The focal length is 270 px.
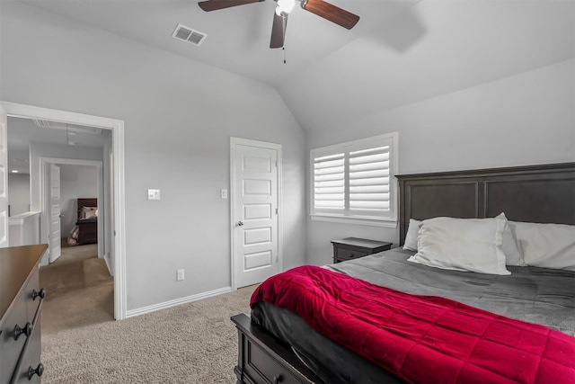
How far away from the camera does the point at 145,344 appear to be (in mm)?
2336

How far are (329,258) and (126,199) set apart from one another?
2812 mm

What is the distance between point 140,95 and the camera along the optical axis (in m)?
2.95

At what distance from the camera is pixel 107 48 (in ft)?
8.94

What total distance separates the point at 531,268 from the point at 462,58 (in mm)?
1859

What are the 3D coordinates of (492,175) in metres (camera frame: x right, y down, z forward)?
(1.89, -0.15, 2.50)

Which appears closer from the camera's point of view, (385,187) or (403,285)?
(403,285)

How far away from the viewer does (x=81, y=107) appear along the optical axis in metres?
2.61

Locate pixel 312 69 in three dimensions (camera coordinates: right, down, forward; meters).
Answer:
(0.31, -1.53, 3.42)

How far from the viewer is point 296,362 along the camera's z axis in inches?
51.8

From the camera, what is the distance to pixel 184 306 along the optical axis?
123 inches

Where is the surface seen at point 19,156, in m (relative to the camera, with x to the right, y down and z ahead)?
(-6.37, -0.83, 6.48)

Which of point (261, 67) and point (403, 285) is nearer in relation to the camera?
point (403, 285)

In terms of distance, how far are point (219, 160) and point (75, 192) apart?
298 inches

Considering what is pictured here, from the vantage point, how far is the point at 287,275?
65.6 inches

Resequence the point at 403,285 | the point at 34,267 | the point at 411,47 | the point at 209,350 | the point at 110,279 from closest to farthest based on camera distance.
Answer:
the point at 34,267 < the point at 403,285 < the point at 209,350 < the point at 411,47 < the point at 110,279

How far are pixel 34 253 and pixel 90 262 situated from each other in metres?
4.79

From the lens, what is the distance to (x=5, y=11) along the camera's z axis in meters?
2.26

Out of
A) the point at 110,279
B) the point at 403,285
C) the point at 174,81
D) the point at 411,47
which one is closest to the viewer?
the point at 403,285

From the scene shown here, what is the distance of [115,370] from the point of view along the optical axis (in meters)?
2.01

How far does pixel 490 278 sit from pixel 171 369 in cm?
232

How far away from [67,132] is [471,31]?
5.70m
